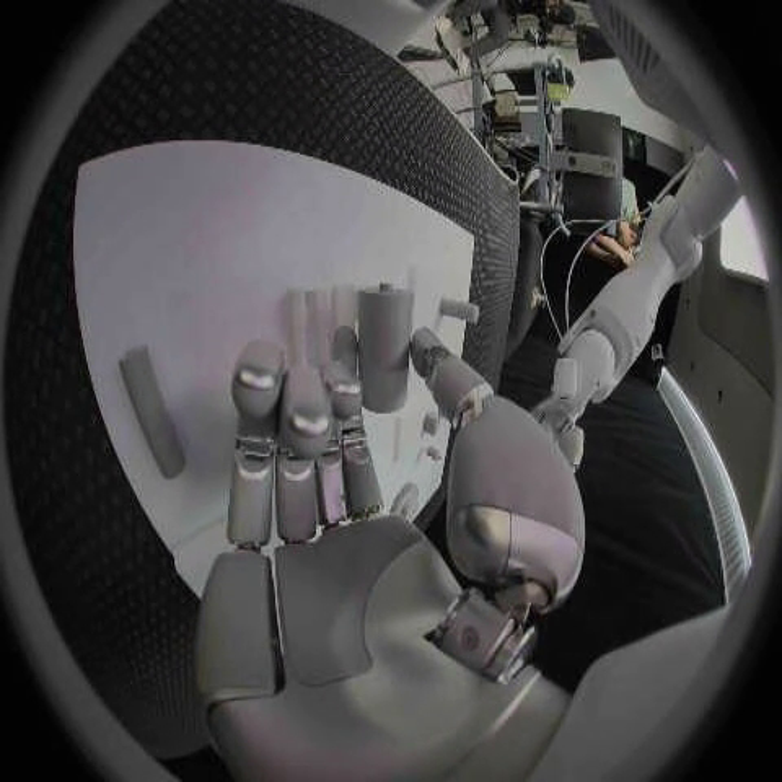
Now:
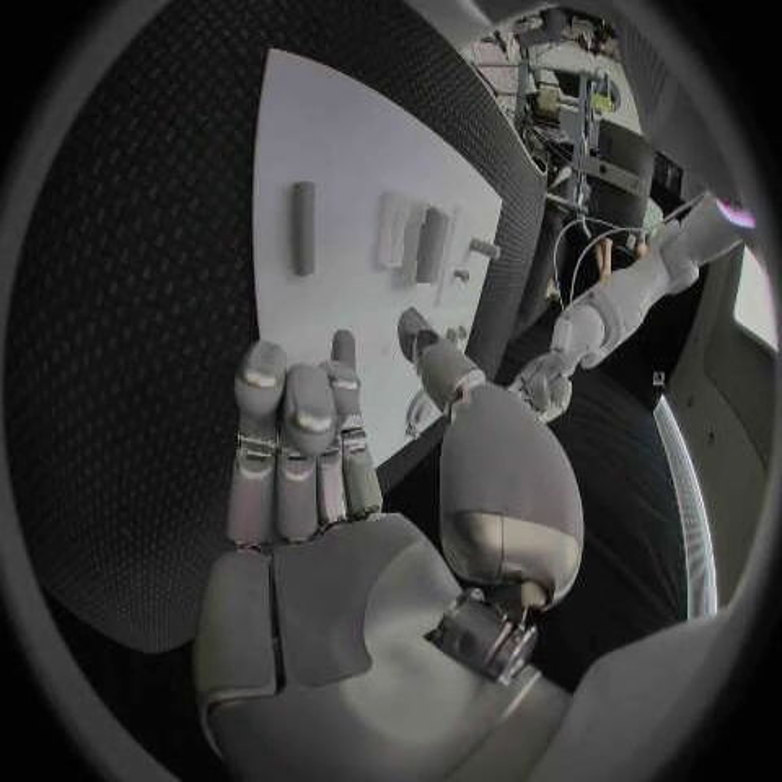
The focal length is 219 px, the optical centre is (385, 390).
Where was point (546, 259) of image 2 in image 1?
[528, 270]
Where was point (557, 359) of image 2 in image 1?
[564, 404]
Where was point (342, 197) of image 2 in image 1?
[208, 349]
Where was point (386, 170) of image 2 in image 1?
[275, 267]
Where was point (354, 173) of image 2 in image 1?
[217, 302]
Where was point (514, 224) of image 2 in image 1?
[491, 253]
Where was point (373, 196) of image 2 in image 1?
[261, 319]
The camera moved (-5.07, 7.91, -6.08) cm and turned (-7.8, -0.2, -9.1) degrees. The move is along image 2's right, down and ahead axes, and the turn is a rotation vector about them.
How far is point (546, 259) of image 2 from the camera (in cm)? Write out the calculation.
In image 1: (528, 270)
Lens distortion: too large to triangulate
Estimated depth ≈ 105.1 cm
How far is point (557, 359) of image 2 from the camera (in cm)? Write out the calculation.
In image 1: (564, 404)
Lens distortion: too large to triangulate
Estimated depth ≈ 34.6 cm
